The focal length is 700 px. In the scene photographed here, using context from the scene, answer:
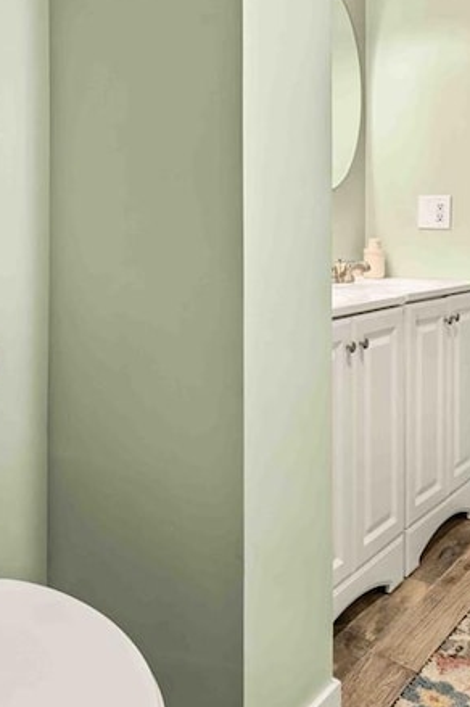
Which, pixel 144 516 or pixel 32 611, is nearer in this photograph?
pixel 32 611

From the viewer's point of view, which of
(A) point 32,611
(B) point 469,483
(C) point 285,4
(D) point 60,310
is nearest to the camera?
(A) point 32,611

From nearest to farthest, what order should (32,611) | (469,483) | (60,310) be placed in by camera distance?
(32,611) → (60,310) → (469,483)

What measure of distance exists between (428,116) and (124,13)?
5.23 ft

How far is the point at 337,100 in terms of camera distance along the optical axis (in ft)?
8.58

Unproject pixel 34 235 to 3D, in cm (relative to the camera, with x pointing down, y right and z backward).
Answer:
(-27, -46, -157)

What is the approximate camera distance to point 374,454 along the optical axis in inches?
76.5

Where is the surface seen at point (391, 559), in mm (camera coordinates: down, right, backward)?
(614, 464, -2098)

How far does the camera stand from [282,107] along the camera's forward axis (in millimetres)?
1298

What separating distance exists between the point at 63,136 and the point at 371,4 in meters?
1.76

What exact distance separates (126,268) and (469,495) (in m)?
1.75

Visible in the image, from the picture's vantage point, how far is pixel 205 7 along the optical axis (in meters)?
1.25

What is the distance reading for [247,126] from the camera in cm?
122

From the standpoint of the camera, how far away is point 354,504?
1872mm

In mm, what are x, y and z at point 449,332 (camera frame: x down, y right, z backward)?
(-72, 725, -2391)

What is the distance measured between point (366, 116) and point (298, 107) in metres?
1.58

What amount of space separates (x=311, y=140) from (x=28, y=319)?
2.42 feet

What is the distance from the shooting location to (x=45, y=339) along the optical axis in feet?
5.29

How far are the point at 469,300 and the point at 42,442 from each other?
1614 millimetres

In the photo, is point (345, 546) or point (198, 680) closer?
point (198, 680)

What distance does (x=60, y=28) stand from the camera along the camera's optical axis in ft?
5.05

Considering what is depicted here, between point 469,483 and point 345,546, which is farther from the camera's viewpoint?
point 469,483

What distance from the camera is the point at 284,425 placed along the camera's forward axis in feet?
4.40
